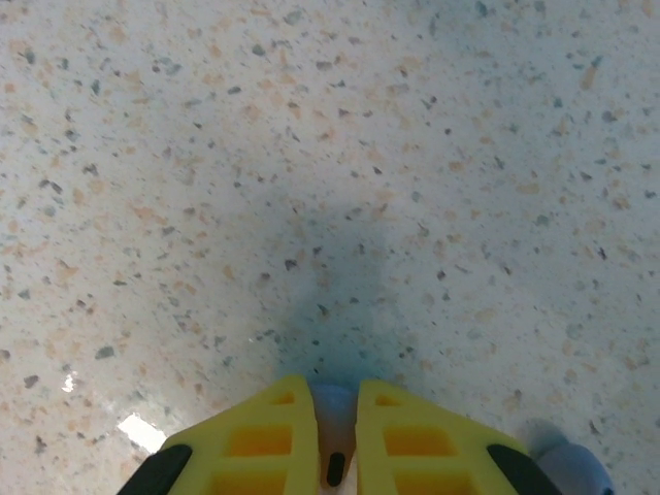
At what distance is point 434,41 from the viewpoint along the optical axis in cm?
9.9

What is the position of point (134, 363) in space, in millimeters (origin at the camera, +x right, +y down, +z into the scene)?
(-47, 27, 96)

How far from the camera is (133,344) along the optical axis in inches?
3.79

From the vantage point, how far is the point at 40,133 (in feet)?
0.316

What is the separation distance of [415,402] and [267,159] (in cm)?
6.4

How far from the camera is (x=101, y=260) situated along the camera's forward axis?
3.79 inches

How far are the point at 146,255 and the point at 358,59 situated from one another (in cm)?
7.0

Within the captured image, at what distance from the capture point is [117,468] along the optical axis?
0.315 feet

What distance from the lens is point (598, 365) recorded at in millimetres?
99

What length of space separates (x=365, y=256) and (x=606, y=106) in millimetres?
71

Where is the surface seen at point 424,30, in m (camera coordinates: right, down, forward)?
(0.023, -0.055, 0.099)

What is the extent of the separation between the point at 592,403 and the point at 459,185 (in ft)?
0.209

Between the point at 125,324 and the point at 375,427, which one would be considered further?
the point at 125,324

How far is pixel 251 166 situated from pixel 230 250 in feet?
0.068

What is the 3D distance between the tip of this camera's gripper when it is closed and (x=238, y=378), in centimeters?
2.4

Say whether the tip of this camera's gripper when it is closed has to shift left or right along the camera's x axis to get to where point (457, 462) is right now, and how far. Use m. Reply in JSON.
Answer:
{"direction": "right", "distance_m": 0.017}

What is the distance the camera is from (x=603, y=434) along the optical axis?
9.9cm

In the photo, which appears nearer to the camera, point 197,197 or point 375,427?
point 375,427

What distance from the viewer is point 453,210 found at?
99 mm

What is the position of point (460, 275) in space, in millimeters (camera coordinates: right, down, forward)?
(31, 6, 99)

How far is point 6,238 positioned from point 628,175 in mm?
153

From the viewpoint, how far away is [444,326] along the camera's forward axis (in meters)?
0.098

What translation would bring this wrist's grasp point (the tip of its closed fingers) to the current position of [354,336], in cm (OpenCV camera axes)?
(0.4, -1.4, 0.5)
